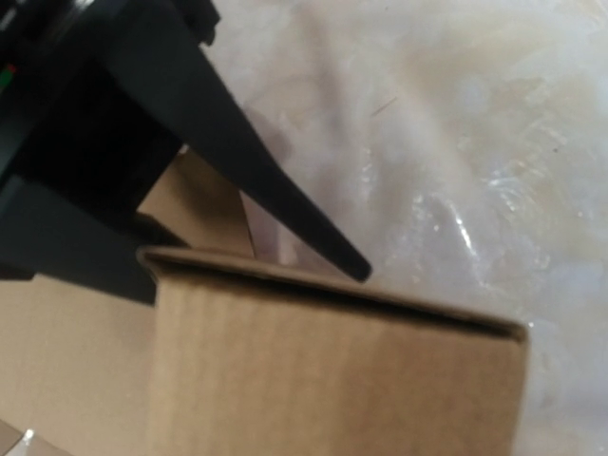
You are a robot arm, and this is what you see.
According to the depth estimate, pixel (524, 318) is 6.0 inches from the camera.
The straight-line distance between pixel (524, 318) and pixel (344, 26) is 5.5 inches.
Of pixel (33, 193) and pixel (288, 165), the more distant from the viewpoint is pixel (288, 165).
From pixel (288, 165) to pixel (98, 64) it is 4.3 inches.
